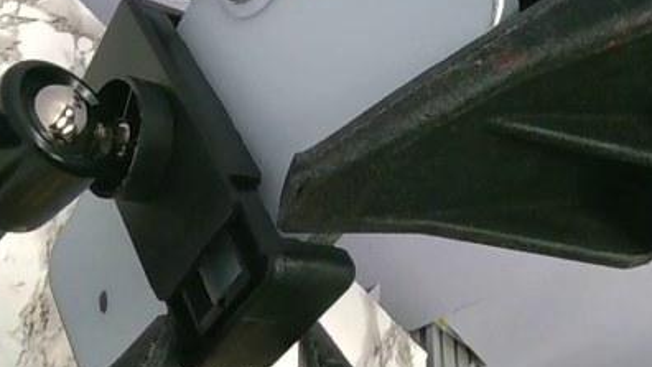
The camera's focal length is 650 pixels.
Q1. Measure the sideways offset of the phone at column 349, row 7 from the jaws. A rough figure will do.
A1. Right by 0.02 m

Q2. The phone at column 349, row 7: how far in front of the fingers, along the direction the hand points? A rough figure will do.
A2. 0.03 m

